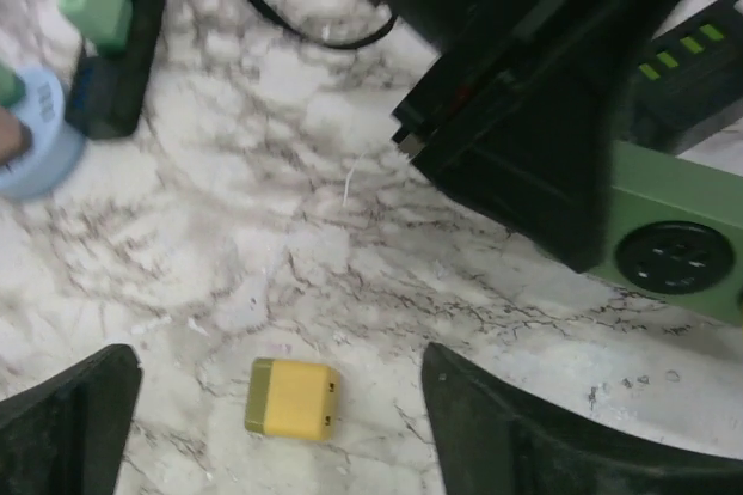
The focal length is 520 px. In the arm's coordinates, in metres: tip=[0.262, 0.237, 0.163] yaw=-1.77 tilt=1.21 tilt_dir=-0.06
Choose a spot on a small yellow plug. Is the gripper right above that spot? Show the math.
Small yellow plug: pixel (293, 398)
Where the gripper would land: (383, 404)
Offset right in the picture ≈ -0.042 m
Offset up in the picture ≈ 0.003 m
Picture right, in the arm's axes = (cos(yaw), sin(yaw)) = (cos(-1.77), sin(-1.77)) = (-0.198, -0.980)
Picture up, in the arm's axes = (-sin(yaw), cos(yaw)) = (0.980, -0.198)
Move = offset right * picture right + offset up * picture up = -0.042 * (-0.198, -0.980) + 0.003 * (0.980, -0.198) = (0.011, 0.041) m
New position = tip + move = (0.262, 0.237) + (0.011, 0.041) = (0.273, 0.278) m
Length of the move = sqrt(0.011^2 + 0.041^2) = 0.042 m
Lined up (within 0.02 m)? 0.042 >= 0.02, so no
